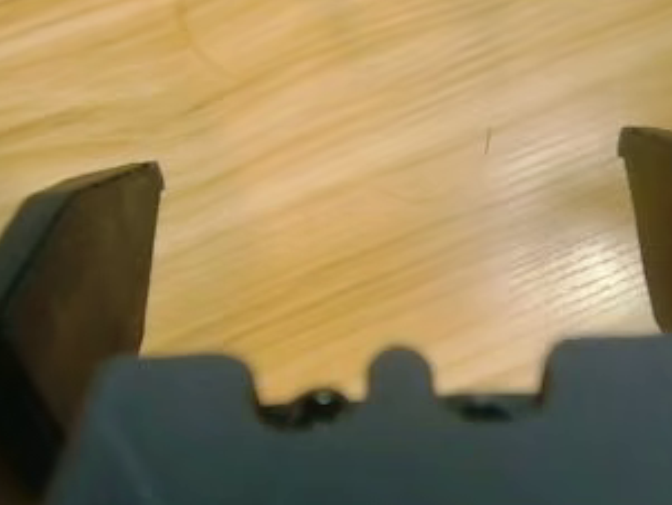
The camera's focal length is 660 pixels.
**Question:** What's the camera depth reading for the spot at (559, 260)? Tell me briefly.
**Answer:** Roughly 26.6 cm from the viewpoint.

**Question:** I need to know: is the spot at (318, 211) over 60 cm from the camera?
**Answer:** No.

**Question:** Which one is deeper in the image, the spot at (173, 63) or the spot at (210, 423)? Answer in a sentence.
**Answer:** The spot at (173, 63) lies farther out.

**Question:** Guess how far the spot at (400, 117) is from the lens. Answer in a sentence.
**Answer:** That's 26.1 cm.

**Question:** What's the as-the-crow-flies distance from the spot at (318, 211) to the spot at (210, 423)? Answer in a sentence.
**Answer:** I'd say 20.8 cm.

